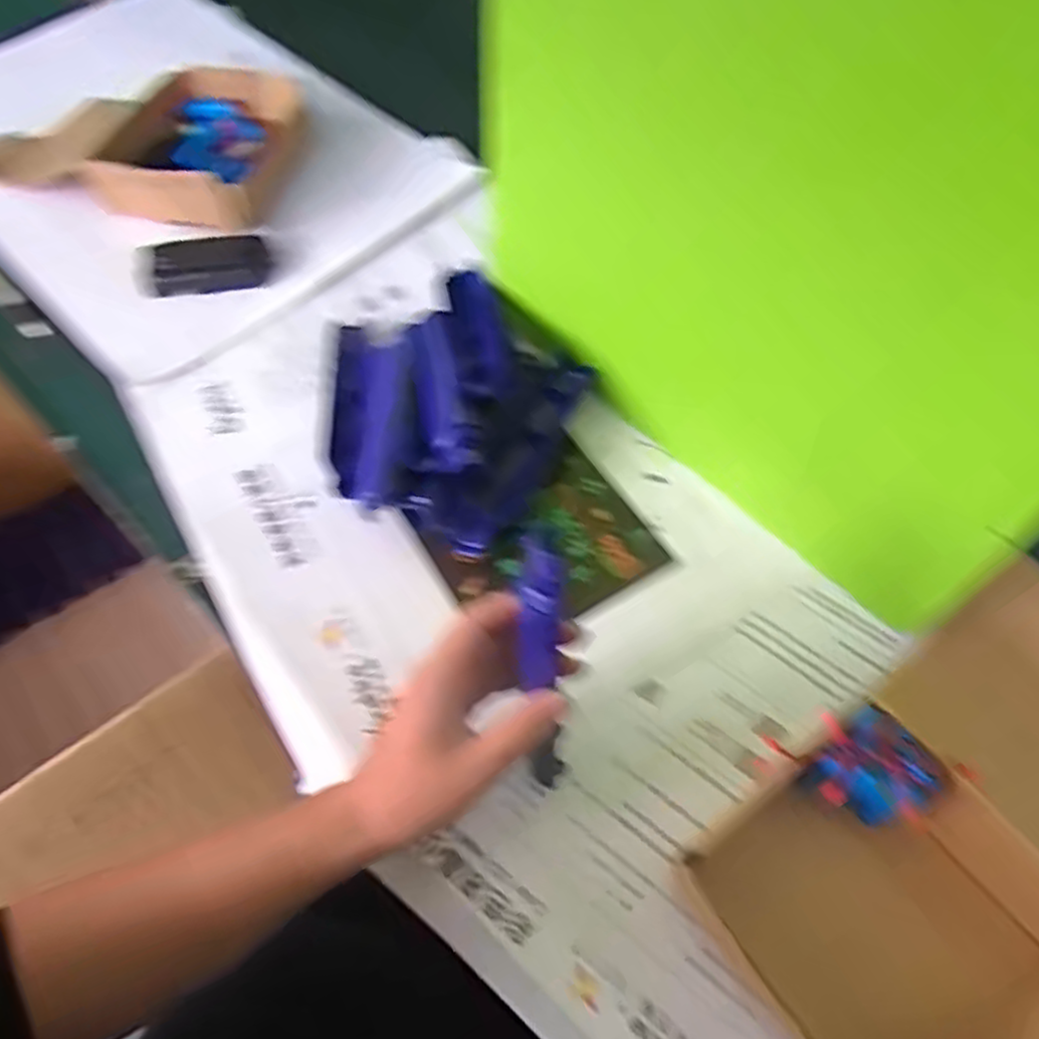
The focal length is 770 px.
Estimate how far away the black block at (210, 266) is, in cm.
67.2
